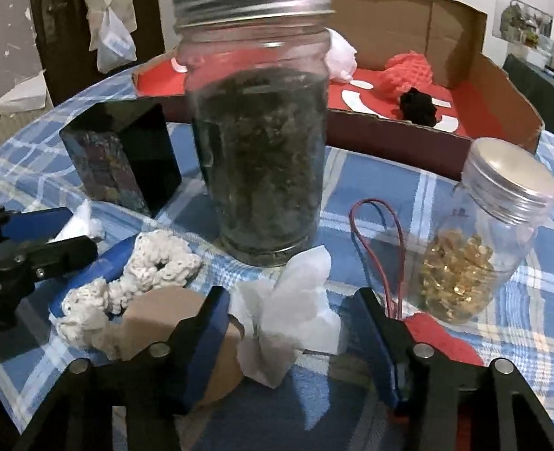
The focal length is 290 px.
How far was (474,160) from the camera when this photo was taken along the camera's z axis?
8.1 centimetres

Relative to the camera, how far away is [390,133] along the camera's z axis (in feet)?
0.578

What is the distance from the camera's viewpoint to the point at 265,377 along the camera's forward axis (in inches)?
4.07

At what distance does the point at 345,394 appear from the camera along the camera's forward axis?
99mm

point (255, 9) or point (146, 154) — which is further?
point (146, 154)

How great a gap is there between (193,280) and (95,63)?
58.98 inches

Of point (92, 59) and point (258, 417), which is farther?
point (92, 59)

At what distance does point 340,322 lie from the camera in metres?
0.119

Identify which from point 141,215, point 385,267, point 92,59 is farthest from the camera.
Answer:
point 92,59

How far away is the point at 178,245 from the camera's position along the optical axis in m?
0.133

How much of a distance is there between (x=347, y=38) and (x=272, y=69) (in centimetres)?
36.9

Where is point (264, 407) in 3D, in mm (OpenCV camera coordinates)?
(-6, 72, 97)

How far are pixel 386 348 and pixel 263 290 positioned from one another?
0.064 meters

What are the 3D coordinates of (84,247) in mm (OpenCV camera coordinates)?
(-107, 13, 134)

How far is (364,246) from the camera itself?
15.2cm

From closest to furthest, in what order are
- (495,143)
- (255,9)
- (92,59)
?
1. (255,9)
2. (495,143)
3. (92,59)

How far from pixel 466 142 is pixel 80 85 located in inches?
59.17

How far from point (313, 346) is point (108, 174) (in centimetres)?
15.5

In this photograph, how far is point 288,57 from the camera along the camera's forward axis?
0.078 meters

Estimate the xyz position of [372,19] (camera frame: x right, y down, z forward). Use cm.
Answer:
(13.3, -29.2, 31.4)

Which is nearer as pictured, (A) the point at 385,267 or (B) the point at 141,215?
(A) the point at 385,267

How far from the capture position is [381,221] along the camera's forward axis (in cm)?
16.3

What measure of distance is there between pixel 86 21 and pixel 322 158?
151.6 cm
